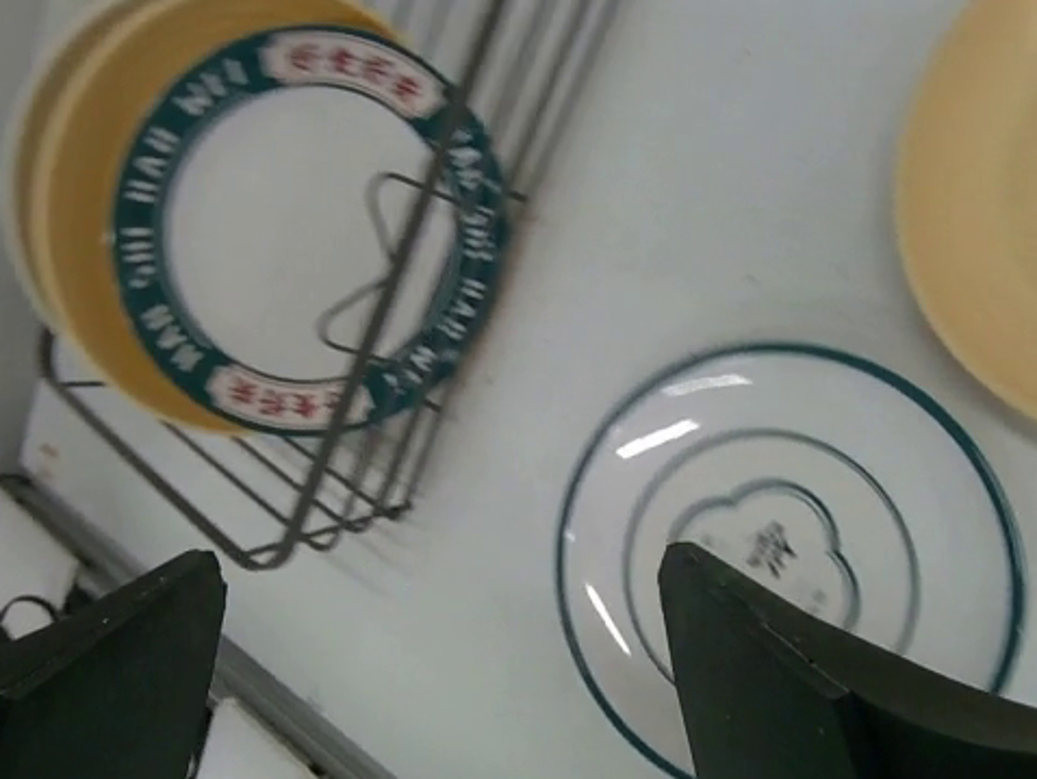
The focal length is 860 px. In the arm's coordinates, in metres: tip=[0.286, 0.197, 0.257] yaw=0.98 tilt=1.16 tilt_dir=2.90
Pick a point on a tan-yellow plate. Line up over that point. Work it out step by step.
Tan-yellow plate: at (1027, 181)
Spot straight below the gripper: (825, 578)
Error right in the picture ≈ 0.081 m
Error up in the picture ≈ 0.130 m
Picture right, in the arm's axes = (cos(yaw), sin(yaw)) = (cos(0.98), sin(0.98)) = (0.557, 0.830)
Picture up, in the arm's axes = (-sin(yaw), cos(yaw)) = (-0.830, 0.557)
Move = error right × picture right + error up × picture up = 0.081 × (0.557, 0.830) + 0.130 × (-0.830, 0.557) = (-0.063, 0.140) m
Goal = tip + move = (0.286, 0.197) + (-0.063, 0.140) = (0.223, 0.337) m
Distance to move = √((-0.063)² + 0.140²) = 0.154 m
Lined up before the move (within 0.02 m)? 0.154 ≥ 0.02, so no
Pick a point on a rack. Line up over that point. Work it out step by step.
Rack: at (506, 7)
Spot straight below the gripper: (825, 578)
Error right in the picture ≈ -0.131 m
Error up in the picture ≈ 0.294 m
Picture right, in the arm's axes = (cos(yaw), sin(yaw)) = (cos(0.98), sin(0.98)) = (0.557, 0.830)
Picture up, in the arm's axes = (-sin(yaw), cos(yaw)) = (-0.830, 0.557)
Move = error right × picture right + error up × picture up = -0.131 × (0.557, 0.830) + 0.294 × (-0.830, 0.557) = (-0.317, 0.055) m
Goal = tip + move = (0.286, 0.197) + (-0.317, 0.055) = (-0.031, 0.252) m
Distance to move = √((-0.317)² + 0.055²) = 0.322 m
Lined up before the move (within 0.02 m)? 0.322 ≥ 0.02, so no
